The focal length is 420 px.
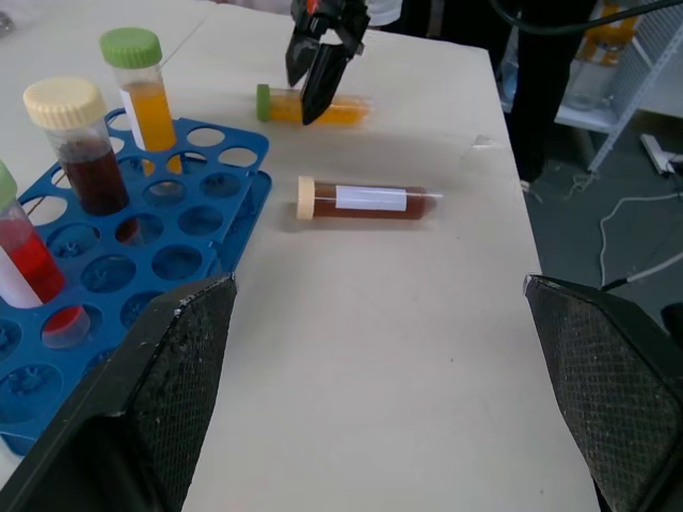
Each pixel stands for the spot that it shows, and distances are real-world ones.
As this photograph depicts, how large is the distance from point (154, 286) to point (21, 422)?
0.275 ft

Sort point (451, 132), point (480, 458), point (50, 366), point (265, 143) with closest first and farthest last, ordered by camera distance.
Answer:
point (50, 366) → point (480, 458) → point (265, 143) → point (451, 132)

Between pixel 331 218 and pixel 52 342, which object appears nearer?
pixel 52 342

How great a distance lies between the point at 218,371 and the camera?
0.087 metres

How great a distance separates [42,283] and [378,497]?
20.0cm

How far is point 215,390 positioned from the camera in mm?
85

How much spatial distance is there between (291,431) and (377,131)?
1.009 ft

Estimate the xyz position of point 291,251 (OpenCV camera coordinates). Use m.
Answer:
(-0.036, -0.004, 0.315)

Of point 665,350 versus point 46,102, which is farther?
point 46,102

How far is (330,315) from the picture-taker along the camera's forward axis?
283mm

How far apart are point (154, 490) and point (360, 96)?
1.535 feet

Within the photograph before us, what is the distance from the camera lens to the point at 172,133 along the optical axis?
1.008 ft

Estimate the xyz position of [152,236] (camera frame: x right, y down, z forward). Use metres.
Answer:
(-0.118, -0.013, 0.263)

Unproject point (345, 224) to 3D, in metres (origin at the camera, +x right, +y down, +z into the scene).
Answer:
(0.003, -0.026, 0.341)

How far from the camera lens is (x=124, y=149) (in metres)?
0.296

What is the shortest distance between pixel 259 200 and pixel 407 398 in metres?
0.188

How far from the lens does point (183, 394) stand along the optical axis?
70 millimetres

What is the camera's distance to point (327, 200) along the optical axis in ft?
1.044

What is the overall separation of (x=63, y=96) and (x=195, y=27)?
1.318ft

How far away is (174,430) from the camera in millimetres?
67

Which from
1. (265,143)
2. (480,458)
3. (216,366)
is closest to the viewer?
(216,366)

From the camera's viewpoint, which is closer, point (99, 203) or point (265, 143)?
point (99, 203)

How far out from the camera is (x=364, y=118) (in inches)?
17.57
